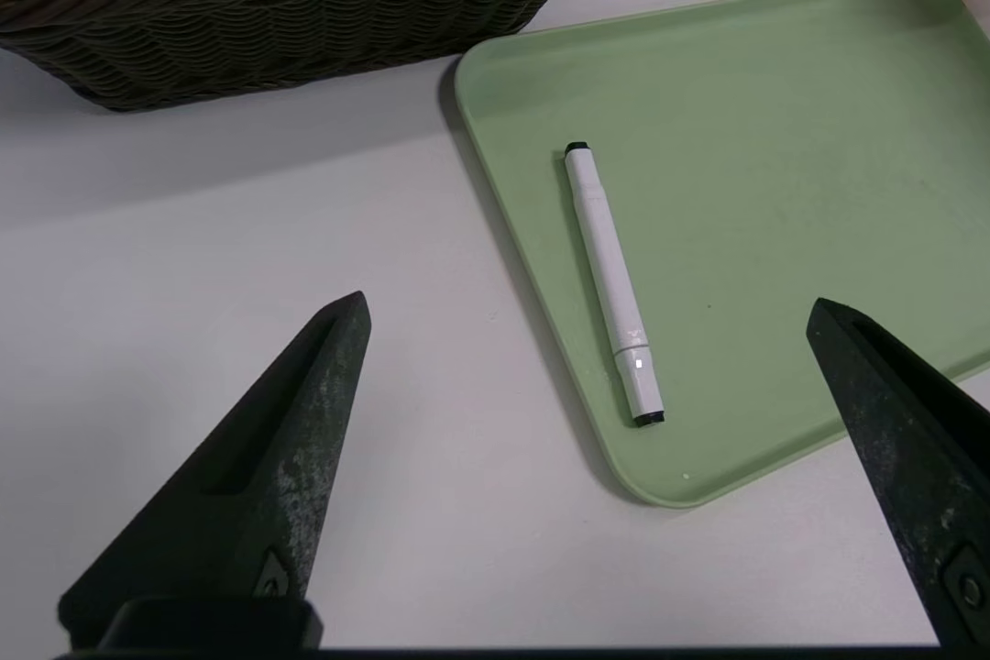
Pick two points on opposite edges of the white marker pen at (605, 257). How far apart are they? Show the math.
True span ≈ 15.1 cm
Endpoints: (575, 142), (650, 423)
Span in the image = sqrt((650 - 575)^2 + (423 - 142)^2) = 291 px
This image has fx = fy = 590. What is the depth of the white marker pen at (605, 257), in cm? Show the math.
Distance = focal length * true span / span in the image = 590 * 15.1 / 291 = 30.6 cm
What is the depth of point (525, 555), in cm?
25.7
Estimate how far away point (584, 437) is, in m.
0.280
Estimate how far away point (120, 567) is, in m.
0.065
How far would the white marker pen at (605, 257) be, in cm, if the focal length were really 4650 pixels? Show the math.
Distance = focal length * true span / span in the image = 4650 * 15.1 / 291 = 241.3 cm
